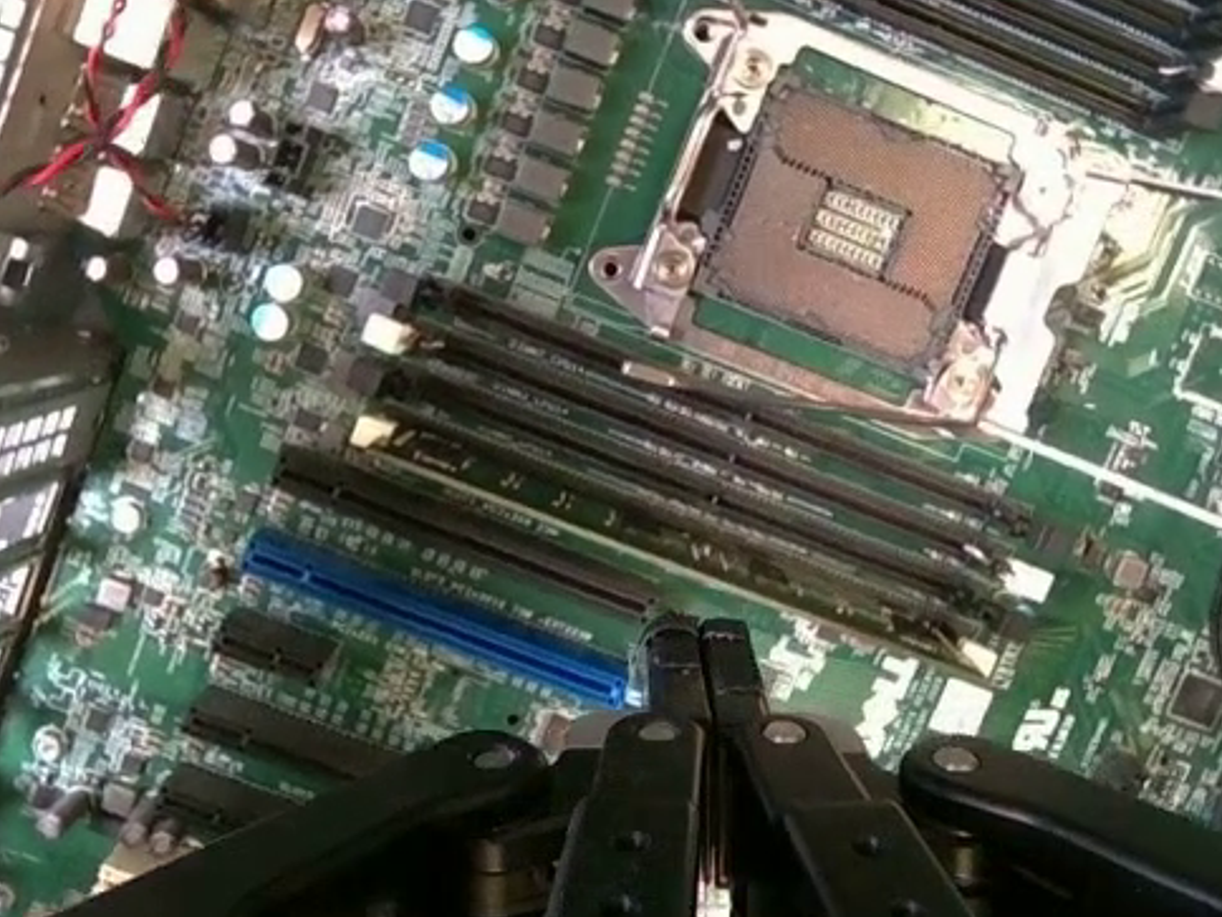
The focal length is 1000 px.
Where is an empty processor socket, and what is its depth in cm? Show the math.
Position in the image: (844, 233)
Edge pixels: (735, 182), (975, 275)
Span in the image = sqrt((975 - 735)^2 + (275 - 182)^2) = 257 px
Actual span: about 5.7 cm
Distance from the camera = focal length * actual span / span in the image = 1000 * 5.7 / 257 = 22.2 cm
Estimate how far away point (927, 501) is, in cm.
22.3
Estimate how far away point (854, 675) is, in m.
0.232
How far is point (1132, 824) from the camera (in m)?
0.089
